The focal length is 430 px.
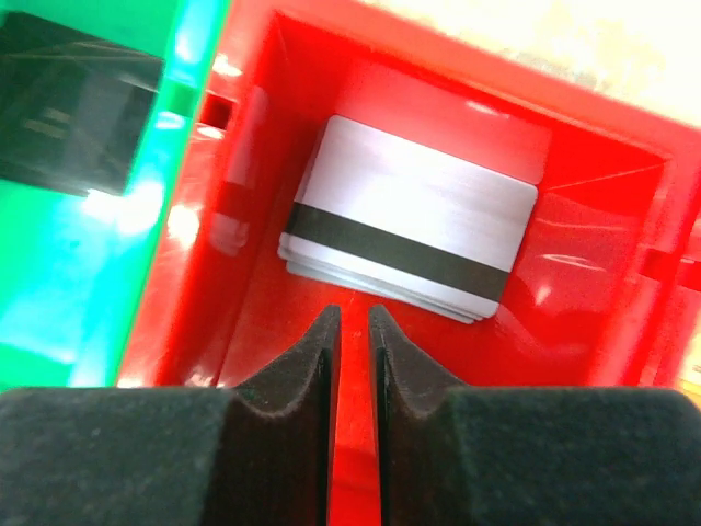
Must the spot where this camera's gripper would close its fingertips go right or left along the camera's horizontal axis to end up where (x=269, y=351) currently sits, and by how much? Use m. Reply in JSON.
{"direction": "left", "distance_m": 0.034}

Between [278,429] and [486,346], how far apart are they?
139 millimetres

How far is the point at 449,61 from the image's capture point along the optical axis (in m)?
0.099

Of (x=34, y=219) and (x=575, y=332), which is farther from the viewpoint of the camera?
(x=34, y=219)

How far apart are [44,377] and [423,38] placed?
0.190 metres

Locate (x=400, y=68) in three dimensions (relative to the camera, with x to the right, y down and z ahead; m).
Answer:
(0.010, -0.049, 0.104)

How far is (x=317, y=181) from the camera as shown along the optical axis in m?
0.158

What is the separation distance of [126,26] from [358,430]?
18.1 cm

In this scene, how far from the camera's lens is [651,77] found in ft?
0.590

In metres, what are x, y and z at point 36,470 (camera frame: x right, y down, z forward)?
(-0.023, 0.015, 0.031)

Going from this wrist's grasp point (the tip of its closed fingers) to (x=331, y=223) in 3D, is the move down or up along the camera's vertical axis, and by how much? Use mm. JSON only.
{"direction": "up", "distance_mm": 33}

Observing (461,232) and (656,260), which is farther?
(461,232)

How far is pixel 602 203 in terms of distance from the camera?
12.4 cm

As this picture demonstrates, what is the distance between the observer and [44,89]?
0.157m

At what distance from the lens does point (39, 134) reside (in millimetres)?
159

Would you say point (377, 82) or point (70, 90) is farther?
point (70, 90)

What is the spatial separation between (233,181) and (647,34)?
0.185m

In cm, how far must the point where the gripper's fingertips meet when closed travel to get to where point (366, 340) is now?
3.0

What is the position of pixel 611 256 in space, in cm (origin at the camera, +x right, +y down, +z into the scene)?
(6.9, -0.3, 11.5)

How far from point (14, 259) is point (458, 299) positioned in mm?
176

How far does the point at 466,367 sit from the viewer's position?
0.176m

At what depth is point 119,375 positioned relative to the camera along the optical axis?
98 millimetres

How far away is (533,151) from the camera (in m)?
0.131

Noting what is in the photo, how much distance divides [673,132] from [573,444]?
0.341 feet

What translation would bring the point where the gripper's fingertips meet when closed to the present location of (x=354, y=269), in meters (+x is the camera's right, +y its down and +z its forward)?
(0.000, -0.016, 0.014)

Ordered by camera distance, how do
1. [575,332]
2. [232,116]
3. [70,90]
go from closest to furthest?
[232,116], [575,332], [70,90]

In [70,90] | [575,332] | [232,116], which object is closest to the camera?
[232,116]
